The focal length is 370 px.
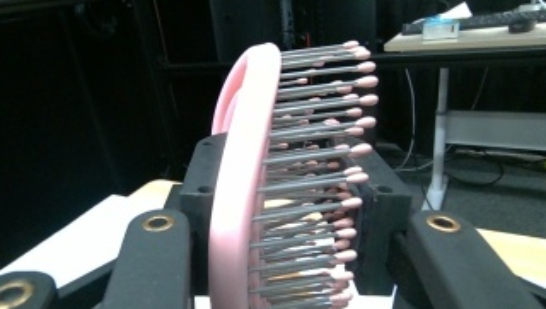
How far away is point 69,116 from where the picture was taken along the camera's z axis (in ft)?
4.255

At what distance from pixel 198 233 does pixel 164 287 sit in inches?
0.96

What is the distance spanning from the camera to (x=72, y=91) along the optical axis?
1.293 meters

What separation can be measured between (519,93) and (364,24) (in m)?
0.657

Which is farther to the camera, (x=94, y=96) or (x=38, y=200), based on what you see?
(x=94, y=96)

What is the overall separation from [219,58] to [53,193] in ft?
2.585

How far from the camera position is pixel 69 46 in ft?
4.120

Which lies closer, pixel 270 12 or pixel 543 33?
pixel 543 33

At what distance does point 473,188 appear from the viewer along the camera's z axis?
176.5 centimetres

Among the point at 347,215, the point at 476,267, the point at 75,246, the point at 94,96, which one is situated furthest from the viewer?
the point at 94,96

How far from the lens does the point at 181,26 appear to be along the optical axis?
4.661ft

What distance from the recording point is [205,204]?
0.255 feet

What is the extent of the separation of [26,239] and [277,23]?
1.542 m

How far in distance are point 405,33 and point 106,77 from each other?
1.120m

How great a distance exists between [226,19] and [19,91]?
2.586ft

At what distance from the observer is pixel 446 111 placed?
1.562m

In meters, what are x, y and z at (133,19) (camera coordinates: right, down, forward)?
(-0.529, -0.512, 1.374)

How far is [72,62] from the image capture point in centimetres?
127.8

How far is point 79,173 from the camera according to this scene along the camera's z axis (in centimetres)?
136.2

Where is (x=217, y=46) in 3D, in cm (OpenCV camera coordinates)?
(-21.5, -41.3, 141.7)

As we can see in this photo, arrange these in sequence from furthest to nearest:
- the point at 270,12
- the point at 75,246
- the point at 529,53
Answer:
the point at 270,12, the point at 529,53, the point at 75,246

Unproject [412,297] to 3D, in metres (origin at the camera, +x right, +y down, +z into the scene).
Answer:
(0.028, 0.029, 0.076)

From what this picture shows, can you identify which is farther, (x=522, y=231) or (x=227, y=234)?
(x=522, y=231)
